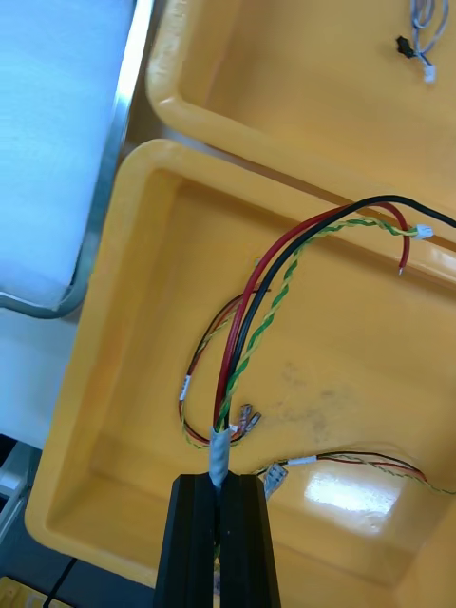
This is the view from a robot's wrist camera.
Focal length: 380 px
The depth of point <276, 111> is 24.3cm.
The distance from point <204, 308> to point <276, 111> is 14.3cm.
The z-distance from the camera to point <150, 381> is 30.5cm.
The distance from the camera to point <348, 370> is 28.6cm.
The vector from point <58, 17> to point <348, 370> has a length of 31.2cm.
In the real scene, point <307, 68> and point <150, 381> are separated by 25.0cm, point to point.
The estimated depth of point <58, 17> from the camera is 23.7cm.
